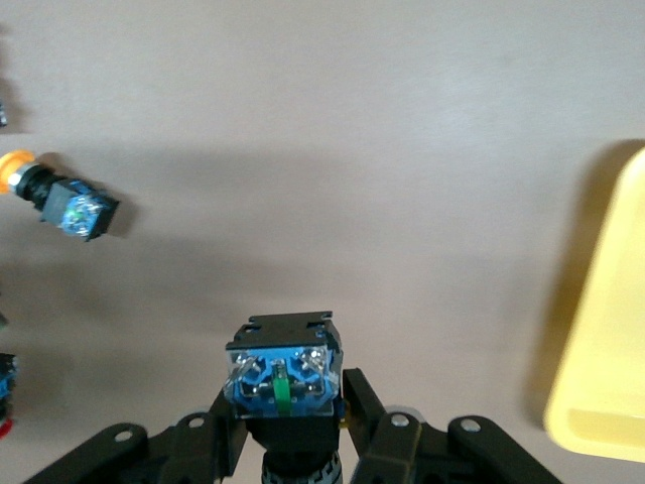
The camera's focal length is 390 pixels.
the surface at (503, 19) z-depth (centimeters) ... 27
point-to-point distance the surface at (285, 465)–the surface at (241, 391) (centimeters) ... 3
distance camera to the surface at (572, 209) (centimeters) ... 31
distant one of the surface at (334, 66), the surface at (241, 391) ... surface at (334, 66)
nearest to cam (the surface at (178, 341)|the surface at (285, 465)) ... surface at (285, 465)
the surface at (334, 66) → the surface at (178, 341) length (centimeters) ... 27
